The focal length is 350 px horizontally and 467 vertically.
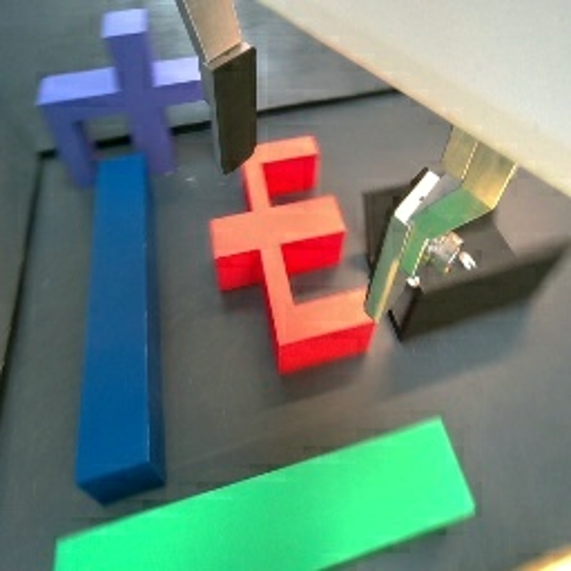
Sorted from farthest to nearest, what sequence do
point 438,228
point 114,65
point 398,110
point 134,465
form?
point 398,110, point 114,65, point 134,465, point 438,228

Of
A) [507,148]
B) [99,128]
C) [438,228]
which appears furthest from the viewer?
[99,128]

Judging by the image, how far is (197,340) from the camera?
0.25 m

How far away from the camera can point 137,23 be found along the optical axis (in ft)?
0.87

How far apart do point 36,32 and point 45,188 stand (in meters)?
0.11

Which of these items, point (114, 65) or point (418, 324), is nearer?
point (418, 324)

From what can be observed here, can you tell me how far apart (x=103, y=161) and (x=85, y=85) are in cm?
4.8

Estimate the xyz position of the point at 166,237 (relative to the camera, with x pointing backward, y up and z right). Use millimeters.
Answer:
(-300, 33, -97)

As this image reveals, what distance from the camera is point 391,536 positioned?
0.540ft

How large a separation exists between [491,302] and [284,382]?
0.523ft

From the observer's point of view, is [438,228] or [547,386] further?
[547,386]

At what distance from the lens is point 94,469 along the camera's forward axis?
0.580 ft

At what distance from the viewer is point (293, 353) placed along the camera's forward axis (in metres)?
0.23

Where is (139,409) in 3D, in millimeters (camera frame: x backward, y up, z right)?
(-191, -50, -77)

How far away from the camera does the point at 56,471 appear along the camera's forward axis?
0.692 feet

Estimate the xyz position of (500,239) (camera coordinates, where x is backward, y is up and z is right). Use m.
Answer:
(-0.294, 0.031, 0.188)

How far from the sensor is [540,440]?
8.76 inches

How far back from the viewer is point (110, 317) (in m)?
0.22

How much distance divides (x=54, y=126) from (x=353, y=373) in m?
0.28

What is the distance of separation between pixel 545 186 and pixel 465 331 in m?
0.17

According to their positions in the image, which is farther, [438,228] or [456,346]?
[456,346]

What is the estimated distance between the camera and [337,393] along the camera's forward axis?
23.6 cm

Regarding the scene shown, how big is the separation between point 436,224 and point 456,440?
159 mm
